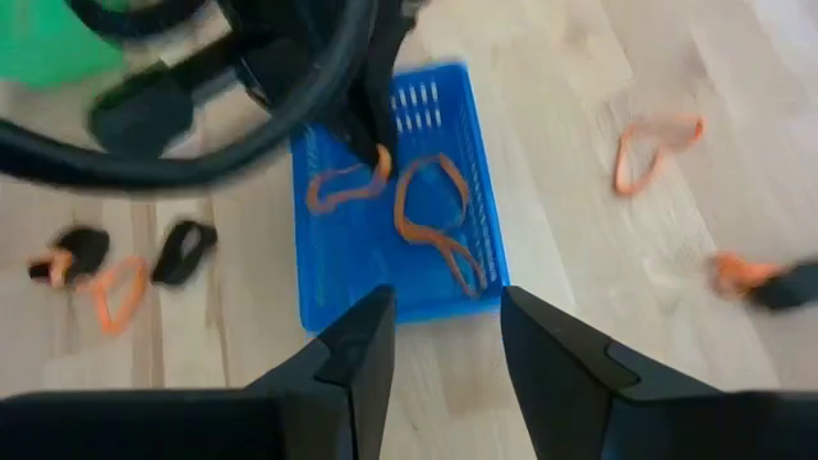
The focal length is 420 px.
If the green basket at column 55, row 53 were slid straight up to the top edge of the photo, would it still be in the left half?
yes
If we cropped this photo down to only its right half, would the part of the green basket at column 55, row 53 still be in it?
no
